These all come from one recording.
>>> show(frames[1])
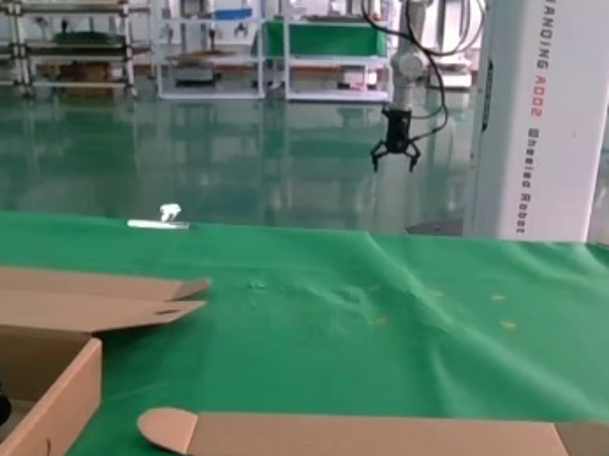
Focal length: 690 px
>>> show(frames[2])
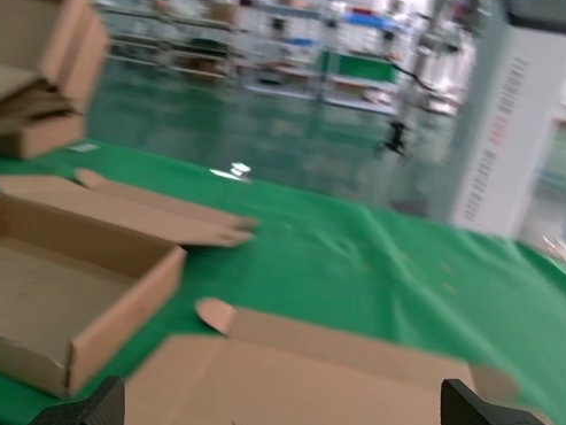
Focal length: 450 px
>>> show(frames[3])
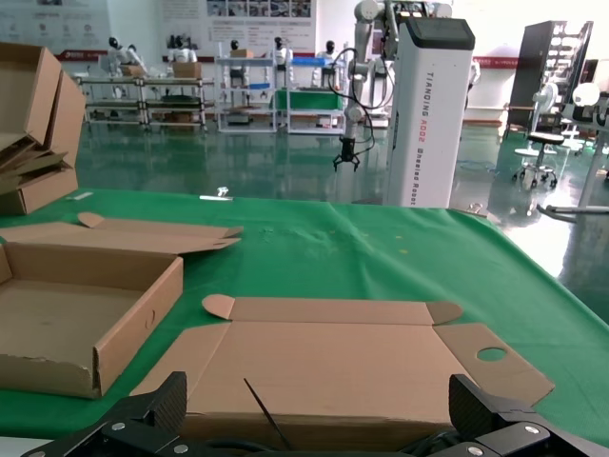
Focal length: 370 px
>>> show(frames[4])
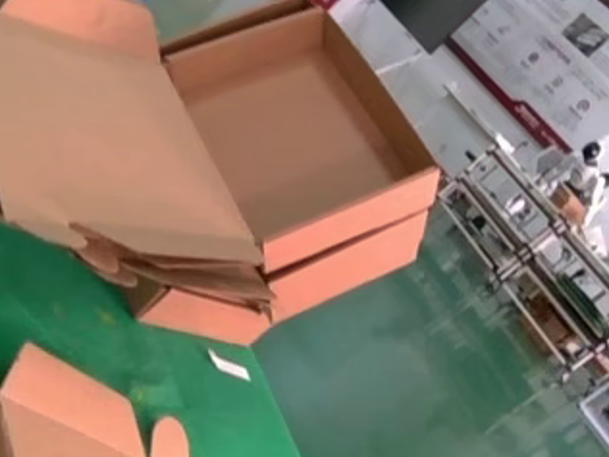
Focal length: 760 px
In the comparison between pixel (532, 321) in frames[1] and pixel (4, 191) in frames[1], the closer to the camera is pixel (532, 321) in frames[1].
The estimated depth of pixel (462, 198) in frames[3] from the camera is 319.6 cm.
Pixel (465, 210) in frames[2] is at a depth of 160.5 cm.
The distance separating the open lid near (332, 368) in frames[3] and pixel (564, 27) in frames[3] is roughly 539.3 cm.
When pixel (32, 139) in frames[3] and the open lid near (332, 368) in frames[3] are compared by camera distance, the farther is pixel (32, 139) in frames[3].
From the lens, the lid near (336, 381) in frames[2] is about 39.3 cm away.
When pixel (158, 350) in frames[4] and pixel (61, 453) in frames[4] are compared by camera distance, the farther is pixel (158, 350) in frames[4].
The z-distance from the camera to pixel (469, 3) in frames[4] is 708.4 cm.
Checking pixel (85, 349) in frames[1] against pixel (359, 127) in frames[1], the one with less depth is pixel (85, 349) in frames[1].
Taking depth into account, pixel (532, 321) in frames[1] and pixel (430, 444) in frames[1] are 23.5 cm apart.
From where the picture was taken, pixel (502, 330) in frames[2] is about 53.0 cm away.
